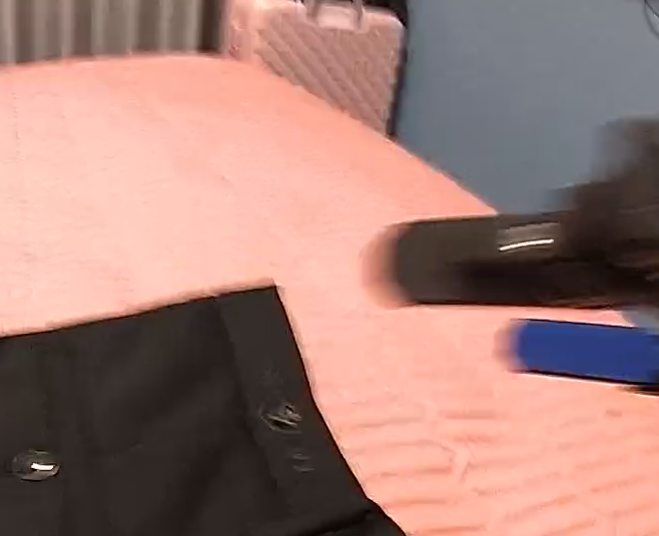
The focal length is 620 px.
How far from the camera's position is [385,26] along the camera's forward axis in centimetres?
152.7

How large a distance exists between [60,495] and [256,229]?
366 mm

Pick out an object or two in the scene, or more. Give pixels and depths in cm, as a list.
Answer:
- pink bedspread [106,178]: 63.2 cm
- pink suitcase [316,38]: 146.9 cm

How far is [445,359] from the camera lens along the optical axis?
44.3 cm

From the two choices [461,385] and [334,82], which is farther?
[334,82]

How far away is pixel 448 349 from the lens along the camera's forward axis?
456 millimetres

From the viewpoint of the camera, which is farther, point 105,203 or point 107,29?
point 107,29

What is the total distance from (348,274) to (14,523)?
0.358 meters

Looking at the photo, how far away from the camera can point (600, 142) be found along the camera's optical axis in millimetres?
1175

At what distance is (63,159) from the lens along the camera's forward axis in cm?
67.1

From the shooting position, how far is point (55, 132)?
0.762m

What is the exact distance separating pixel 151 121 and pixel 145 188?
25.0 cm

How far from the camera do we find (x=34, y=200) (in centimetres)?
56.3

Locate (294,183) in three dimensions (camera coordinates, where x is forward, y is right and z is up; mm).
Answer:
(694, -36, 94)

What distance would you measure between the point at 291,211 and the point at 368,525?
414 mm

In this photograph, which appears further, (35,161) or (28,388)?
(35,161)

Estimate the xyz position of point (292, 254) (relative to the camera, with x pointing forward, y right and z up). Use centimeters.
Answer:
(53.9, -3.1, 1.1)

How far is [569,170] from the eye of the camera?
125.4 cm
